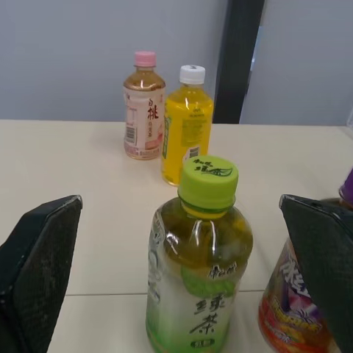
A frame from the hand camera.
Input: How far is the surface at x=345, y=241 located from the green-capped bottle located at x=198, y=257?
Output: It comes to 3.5 inches.
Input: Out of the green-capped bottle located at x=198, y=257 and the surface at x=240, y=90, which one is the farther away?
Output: The surface at x=240, y=90 lies farther out.
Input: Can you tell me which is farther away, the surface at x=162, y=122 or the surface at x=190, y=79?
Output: The surface at x=162, y=122.
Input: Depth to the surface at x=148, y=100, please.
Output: About 15.9 inches from the camera.
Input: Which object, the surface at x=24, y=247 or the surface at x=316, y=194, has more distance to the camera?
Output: The surface at x=316, y=194.
